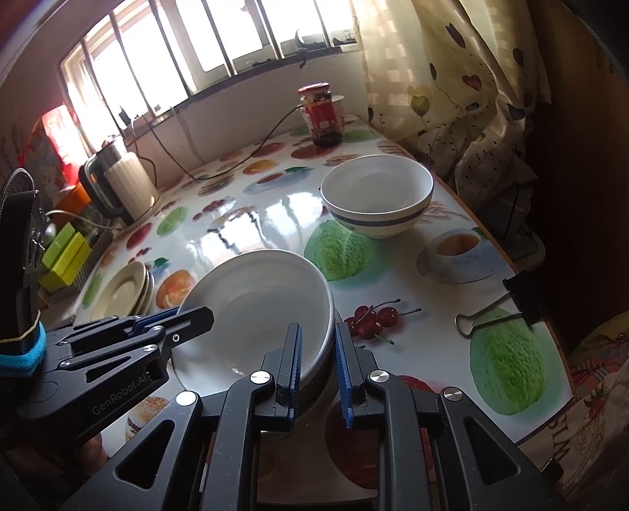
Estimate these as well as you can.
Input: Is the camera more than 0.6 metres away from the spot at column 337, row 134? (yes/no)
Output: No
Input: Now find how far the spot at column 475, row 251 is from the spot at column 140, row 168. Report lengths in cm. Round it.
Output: Approximately 71 centimetres.
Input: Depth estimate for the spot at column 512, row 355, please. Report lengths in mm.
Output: Close to 129 millimetres.
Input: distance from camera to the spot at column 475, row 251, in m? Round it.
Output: The depth is 0.20 metres.
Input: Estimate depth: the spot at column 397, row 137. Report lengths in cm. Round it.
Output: About 51 centimetres.
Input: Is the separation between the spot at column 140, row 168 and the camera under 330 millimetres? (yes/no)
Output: No
